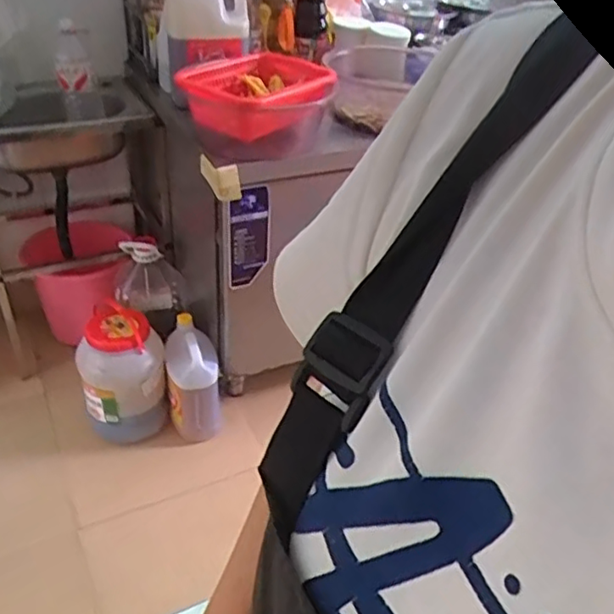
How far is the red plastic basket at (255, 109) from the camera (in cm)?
136.4
